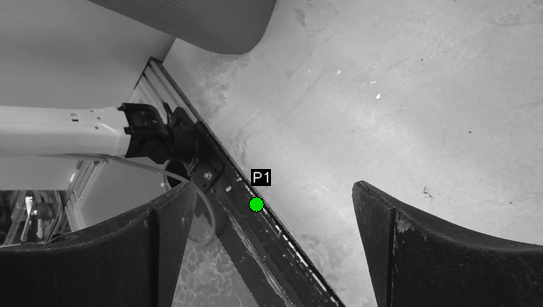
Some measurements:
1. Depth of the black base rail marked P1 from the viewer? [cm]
45.8 centimetres
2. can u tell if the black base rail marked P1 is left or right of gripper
left
